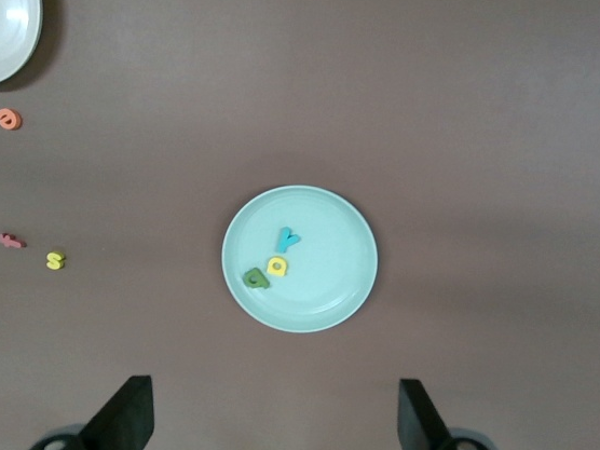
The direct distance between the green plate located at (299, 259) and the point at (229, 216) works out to 10.8 centimeters.
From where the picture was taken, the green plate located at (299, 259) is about 55.2 centimeters away.
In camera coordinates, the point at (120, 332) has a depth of 61.4 centimeters.
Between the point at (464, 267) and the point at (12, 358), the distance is 68.6 centimeters.
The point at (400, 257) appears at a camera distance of 54.2 centimeters.
